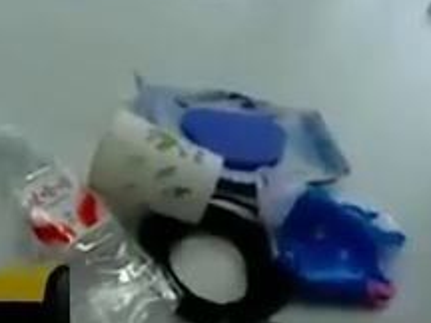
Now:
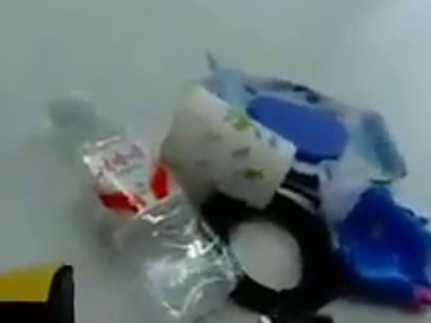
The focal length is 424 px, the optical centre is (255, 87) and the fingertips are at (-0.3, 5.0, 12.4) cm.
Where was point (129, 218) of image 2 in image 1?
[62, 249]
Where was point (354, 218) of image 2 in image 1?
[292, 223]
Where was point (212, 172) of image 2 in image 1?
[141, 194]
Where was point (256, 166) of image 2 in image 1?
[182, 183]
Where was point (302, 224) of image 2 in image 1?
[243, 233]
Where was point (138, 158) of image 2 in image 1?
[66, 188]
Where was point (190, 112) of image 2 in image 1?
[114, 136]
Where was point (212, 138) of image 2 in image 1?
[136, 161]
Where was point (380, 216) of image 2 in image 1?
[322, 217]
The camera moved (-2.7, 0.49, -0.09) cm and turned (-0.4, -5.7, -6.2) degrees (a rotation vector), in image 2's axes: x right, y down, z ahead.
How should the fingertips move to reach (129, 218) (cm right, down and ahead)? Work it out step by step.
Match in image 1: (62, 249)
Lens distortion: too large to triangulate
Depth: about 22.2 cm
Right of the camera: about -7.0 cm
Down from the camera: about 7.3 cm
Offset = (right, down, depth) - fingertips = (-7.0, 7.3, 22.2) - (-0.3, 5.0, 12.4) = (-6.7, 2.3, 9.8) cm
If I closed now, would that point be between the fingertips? no
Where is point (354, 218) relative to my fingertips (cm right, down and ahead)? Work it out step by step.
Match in image 1: (292, 223)
Lens distortion: too large to triangulate
Depth: about 29.8 cm
Right of the camera: about 7.3 cm
Down from the camera: about 9.7 cm
Offset = (right, down, depth) - fingertips = (7.3, 9.7, 29.8) - (-0.3, 5.0, 12.4) = (7.6, 4.7, 17.4) cm
If I closed now, would that point be between the fingertips? no
